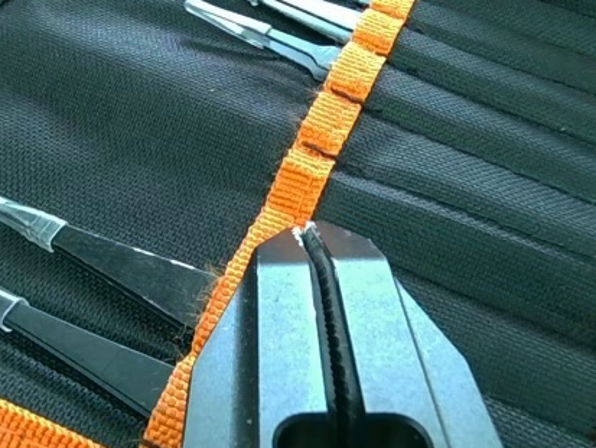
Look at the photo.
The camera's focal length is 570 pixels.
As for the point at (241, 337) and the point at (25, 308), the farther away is the point at (25, 308).
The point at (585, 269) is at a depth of 11.3 centimetres.
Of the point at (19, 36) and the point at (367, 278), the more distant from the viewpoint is the point at (19, 36).
